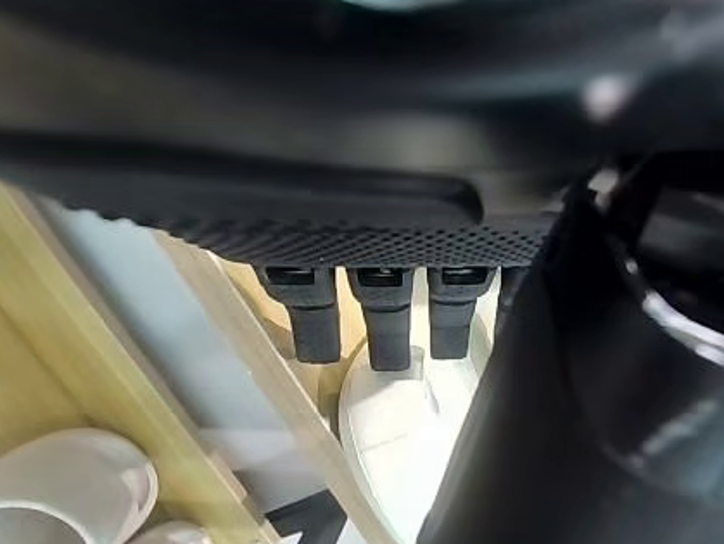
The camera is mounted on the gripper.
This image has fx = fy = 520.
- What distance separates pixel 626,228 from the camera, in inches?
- Looks like 2.3 in.
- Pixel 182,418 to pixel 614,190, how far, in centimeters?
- Around 36.8 cm.
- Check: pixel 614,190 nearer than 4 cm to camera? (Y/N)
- N
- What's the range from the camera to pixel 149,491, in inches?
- 14.4 in.
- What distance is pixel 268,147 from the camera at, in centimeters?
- Looks like 5.8 cm.
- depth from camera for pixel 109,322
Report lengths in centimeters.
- Close to 36.5 cm.
